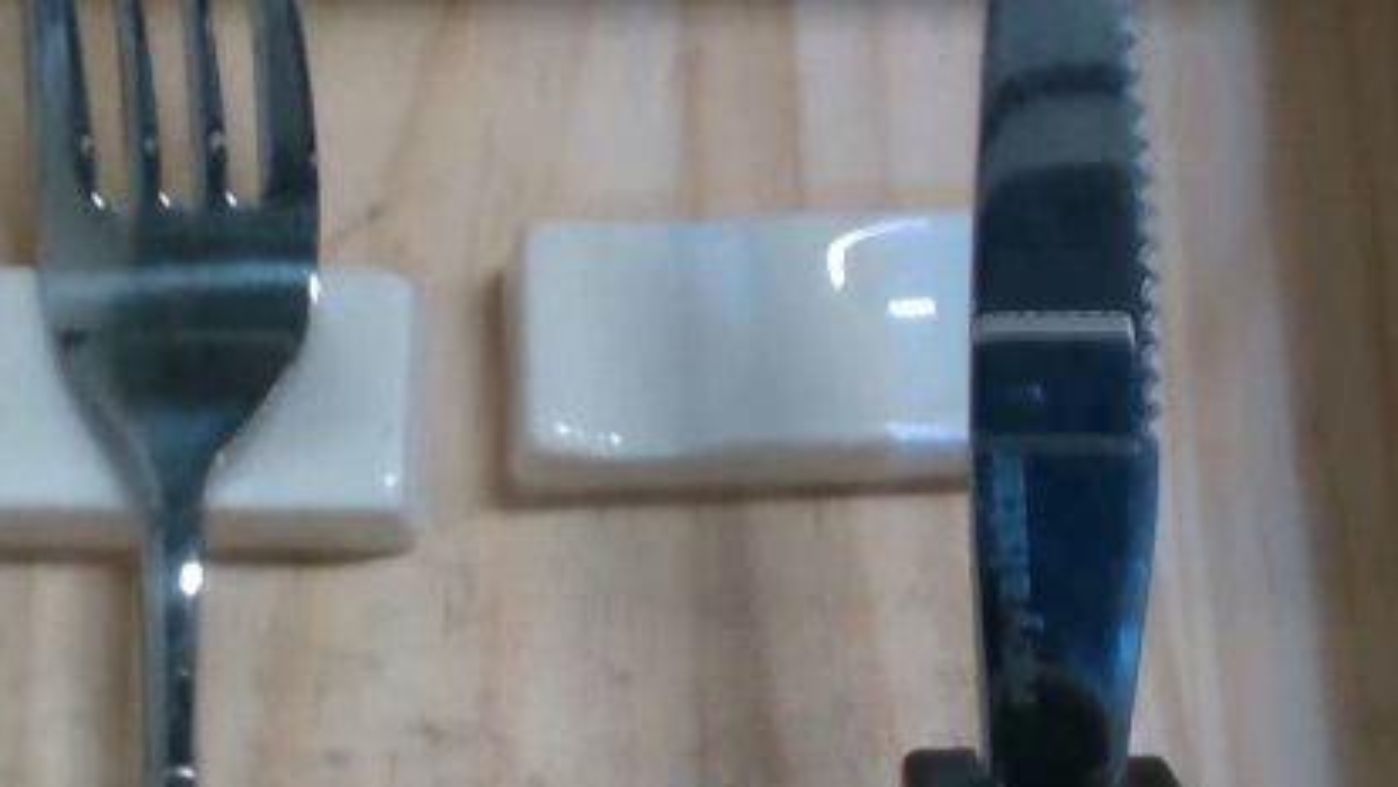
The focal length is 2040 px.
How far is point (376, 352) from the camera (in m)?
0.247
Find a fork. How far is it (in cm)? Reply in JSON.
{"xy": [177, 302], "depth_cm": 23.9}
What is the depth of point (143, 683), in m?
0.240
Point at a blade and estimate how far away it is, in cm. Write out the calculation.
Pixel: (1062, 369)
Edges: (977, 260), (1149, 260)
Size in pixels = 1149 − 977 = 172 px
Actual size ≈ 1.4 cm
Distance from the camera = focal length × actual size / size in pixels = 2040 × 1.4 / 172 = 16.6 cm
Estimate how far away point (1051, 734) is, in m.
0.176
